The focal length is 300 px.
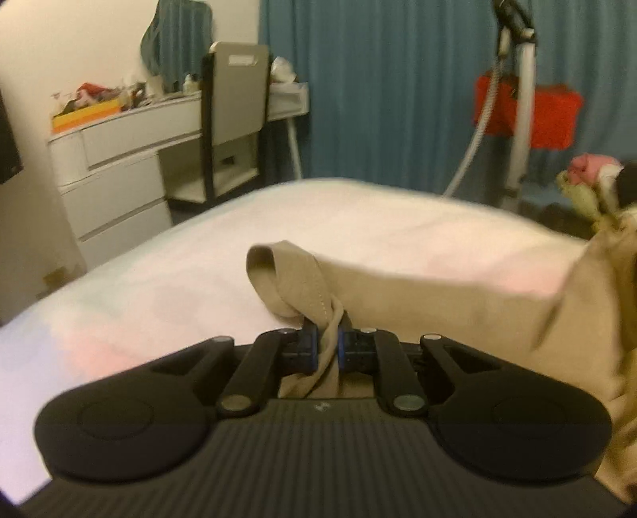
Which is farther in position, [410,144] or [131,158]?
[410,144]

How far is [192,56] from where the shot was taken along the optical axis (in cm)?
111.2

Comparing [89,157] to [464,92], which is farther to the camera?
[464,92]

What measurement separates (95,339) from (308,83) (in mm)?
1590

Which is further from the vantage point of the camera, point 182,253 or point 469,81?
point 469,81

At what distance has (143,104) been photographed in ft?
2.75

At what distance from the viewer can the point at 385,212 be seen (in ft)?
0.95

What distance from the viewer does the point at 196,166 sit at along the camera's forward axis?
109.3 centimetres

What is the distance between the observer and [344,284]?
154mm

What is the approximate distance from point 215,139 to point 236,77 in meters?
0.23

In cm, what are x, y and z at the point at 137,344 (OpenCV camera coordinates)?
(-12.0, 6.1, 15.6)

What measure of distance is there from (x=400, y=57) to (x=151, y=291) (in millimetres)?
1372

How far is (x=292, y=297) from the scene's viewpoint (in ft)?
0.48

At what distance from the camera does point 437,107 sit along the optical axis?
1132mm

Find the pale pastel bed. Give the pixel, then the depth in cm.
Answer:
[167, 287], 20.4 cm

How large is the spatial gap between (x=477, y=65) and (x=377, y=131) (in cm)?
59.2

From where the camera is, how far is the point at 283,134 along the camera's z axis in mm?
1498

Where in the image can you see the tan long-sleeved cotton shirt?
(458,303)

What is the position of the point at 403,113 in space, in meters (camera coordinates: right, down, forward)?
(0.372, -0.630, 1.234)
